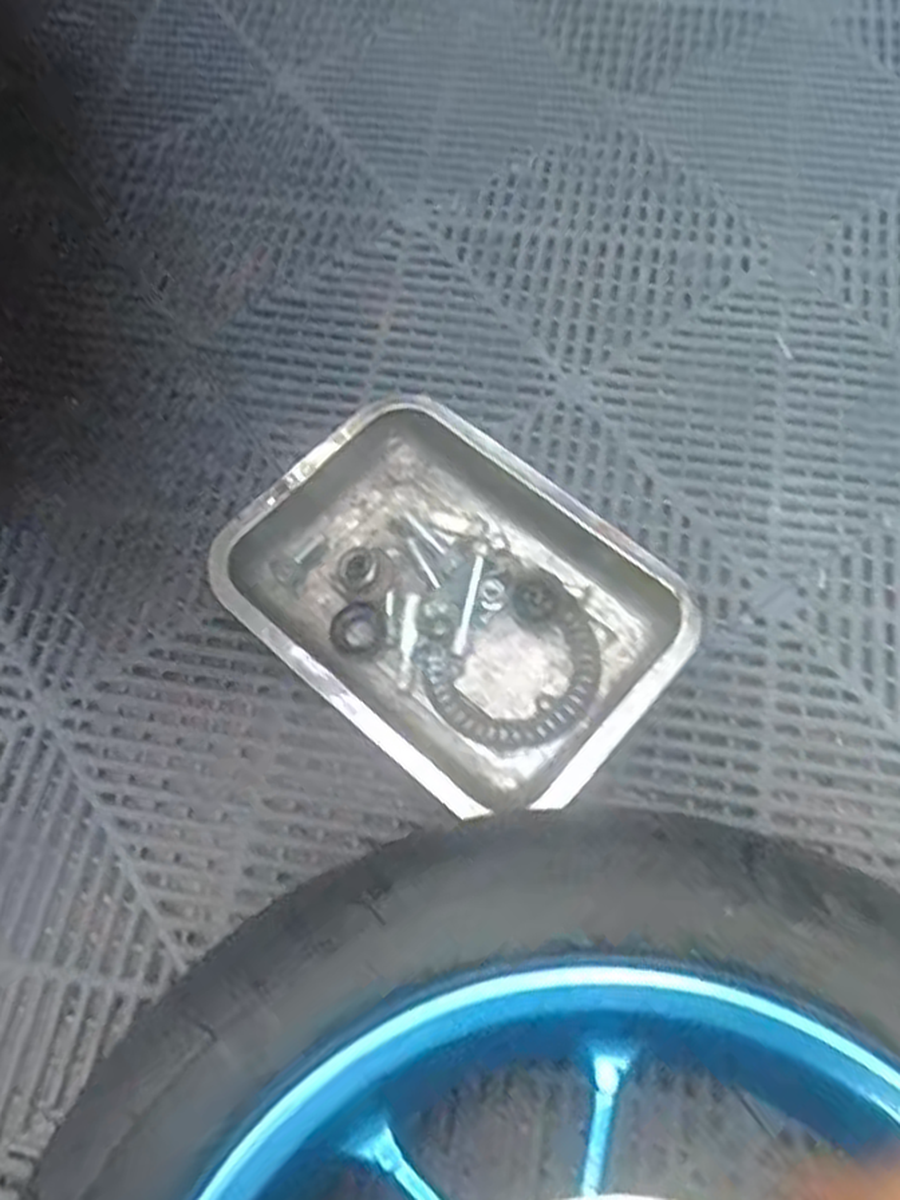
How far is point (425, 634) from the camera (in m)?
0.535
